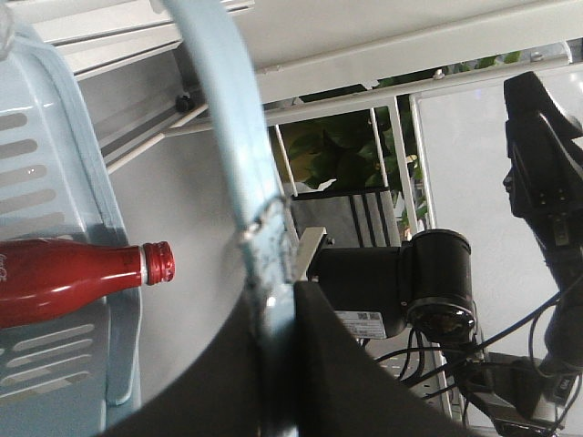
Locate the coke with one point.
<72, 278>
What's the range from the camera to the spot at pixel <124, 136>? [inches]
52.8
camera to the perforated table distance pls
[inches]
not in the image
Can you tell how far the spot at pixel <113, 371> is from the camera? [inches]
11.0
